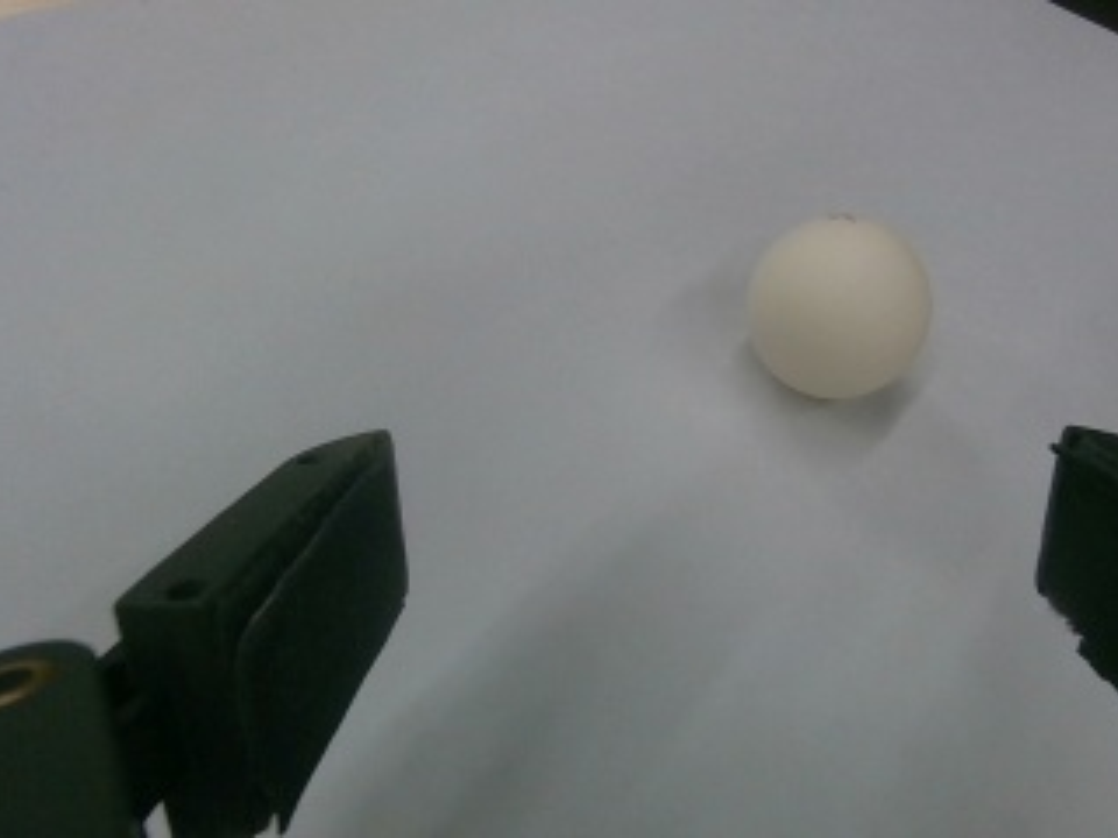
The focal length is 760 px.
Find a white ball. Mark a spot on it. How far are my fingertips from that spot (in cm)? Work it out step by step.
Where the fingertips would meet: pixel (711, 469), depth ≈ 11.4 cm
White ball: pixel (840, 291), depth ≈ 15.2 cm
Forward = object depth - fingertip depth = 15.2 - 11.4 = 3.8 cm
Right of the fingertips ≈ 2.9 cm
Down from the fingertips ≈ -3.3 cm
Total distance = √(forward² + right² + down²) = √(3.8² + 2.9² + (-3.3)²) = 5.8 cm
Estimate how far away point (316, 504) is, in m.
0.071
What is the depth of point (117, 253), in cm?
17.5
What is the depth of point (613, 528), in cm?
15.2
